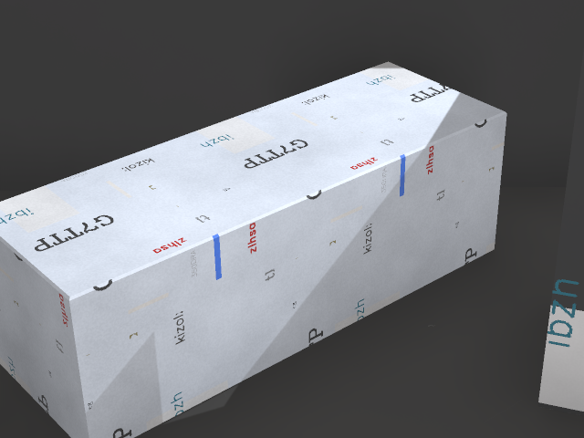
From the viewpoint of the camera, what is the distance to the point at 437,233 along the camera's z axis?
46.5 centimetres

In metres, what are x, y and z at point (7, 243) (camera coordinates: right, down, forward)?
(-0.097, 0.008, 0.381)

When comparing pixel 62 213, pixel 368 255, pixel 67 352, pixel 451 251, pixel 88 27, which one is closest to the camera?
pixel 67 352

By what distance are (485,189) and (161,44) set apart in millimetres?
162

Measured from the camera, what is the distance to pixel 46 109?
0.529 metres

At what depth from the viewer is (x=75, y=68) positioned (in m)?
0.518

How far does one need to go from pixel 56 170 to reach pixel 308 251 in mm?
181

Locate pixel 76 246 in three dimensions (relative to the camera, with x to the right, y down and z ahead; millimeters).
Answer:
(-73, 9, 378)

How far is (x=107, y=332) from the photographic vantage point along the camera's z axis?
368mm

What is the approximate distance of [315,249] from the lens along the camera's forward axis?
41.9cm

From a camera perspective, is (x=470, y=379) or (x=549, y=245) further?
(x=549, y=245)

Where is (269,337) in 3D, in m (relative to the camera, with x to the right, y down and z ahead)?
(-0.008, 0.045, 0.422)

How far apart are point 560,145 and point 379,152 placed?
0.140 metres

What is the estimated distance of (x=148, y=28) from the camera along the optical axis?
50.7cm

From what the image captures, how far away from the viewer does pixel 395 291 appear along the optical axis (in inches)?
18.20

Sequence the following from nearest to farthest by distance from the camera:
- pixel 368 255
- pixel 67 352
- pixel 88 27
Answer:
pixel 67 352 → pixel 368 255 → pixel 88 27

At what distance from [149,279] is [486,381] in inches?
5.41

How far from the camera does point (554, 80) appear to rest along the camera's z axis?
1.698ft

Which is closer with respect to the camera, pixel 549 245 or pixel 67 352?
pixel 67 352

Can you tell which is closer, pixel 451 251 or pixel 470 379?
pixel 470 379

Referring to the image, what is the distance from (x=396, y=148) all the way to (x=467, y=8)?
10.0cm

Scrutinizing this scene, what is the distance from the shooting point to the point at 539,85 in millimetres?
519

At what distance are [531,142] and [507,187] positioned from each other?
2.6 cm
